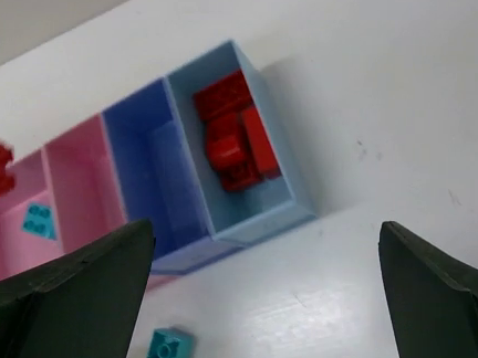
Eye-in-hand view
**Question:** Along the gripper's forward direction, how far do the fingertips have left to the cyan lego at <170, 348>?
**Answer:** 5.0 centimetres.

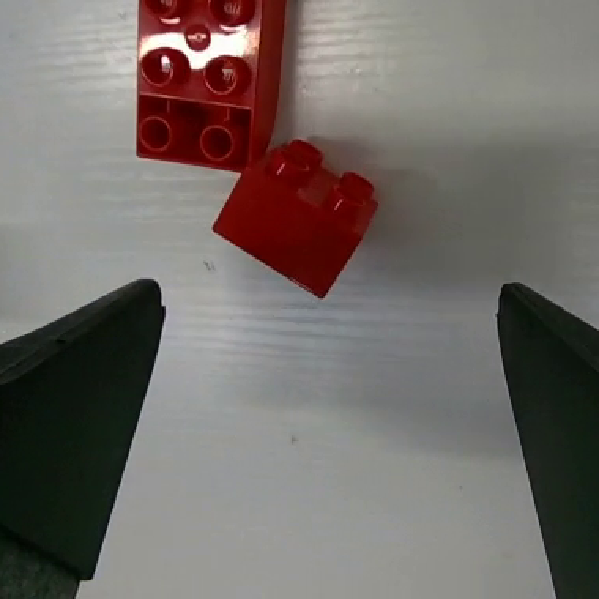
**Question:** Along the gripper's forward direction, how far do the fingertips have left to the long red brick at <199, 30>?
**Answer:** 4.4 centimetres.

